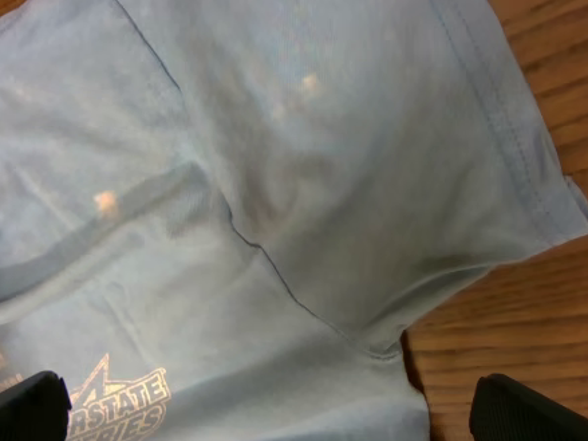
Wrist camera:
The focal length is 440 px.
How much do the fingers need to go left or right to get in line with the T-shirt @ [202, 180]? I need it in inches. 1.2 inches to the left.
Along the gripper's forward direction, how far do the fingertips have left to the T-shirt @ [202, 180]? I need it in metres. 0.111 metres.
